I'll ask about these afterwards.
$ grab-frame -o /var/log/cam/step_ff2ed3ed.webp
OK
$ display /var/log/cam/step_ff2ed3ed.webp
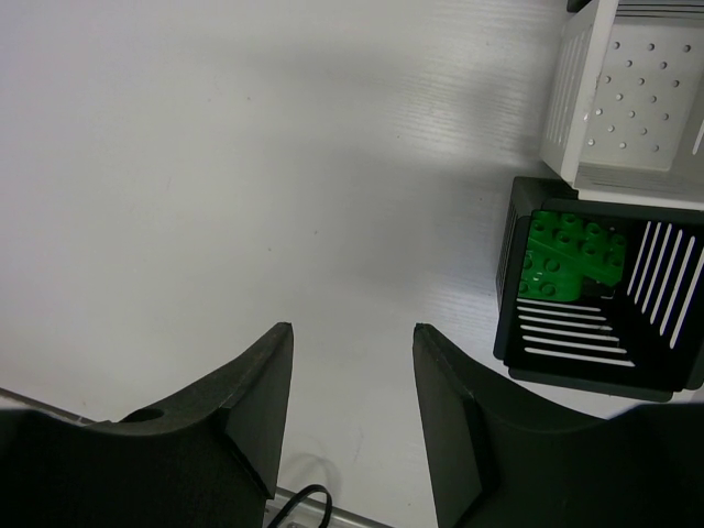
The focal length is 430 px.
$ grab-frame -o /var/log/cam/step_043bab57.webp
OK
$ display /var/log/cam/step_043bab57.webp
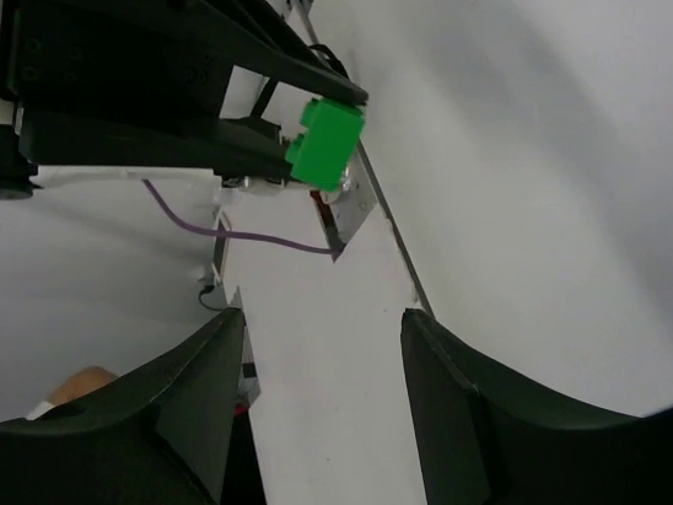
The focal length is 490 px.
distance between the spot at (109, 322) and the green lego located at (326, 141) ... 1414 mm
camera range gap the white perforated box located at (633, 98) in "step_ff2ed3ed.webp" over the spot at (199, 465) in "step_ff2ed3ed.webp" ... 179 mm
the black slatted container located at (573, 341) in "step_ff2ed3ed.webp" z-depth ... 226 mm
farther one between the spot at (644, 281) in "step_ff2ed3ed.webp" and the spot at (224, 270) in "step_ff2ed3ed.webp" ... The spot at (224, 270) in "step_ff2ed3ed.webp"
